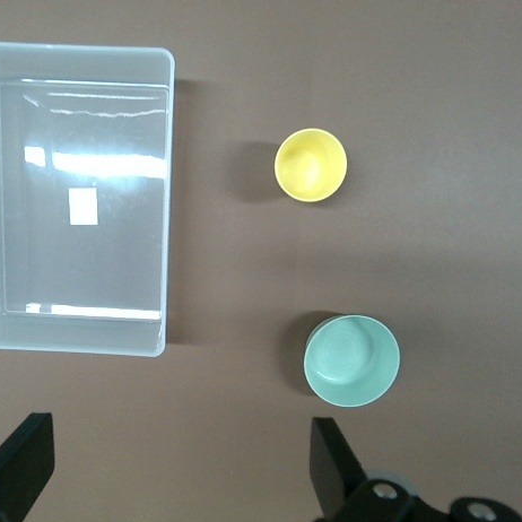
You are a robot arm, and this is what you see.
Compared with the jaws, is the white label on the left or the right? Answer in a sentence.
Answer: The lateral correction needed for the white label is to the left.
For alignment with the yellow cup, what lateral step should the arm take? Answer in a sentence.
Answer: Lining my fingers up with the yellow cup takes a sideways move of 5.3 inches right.
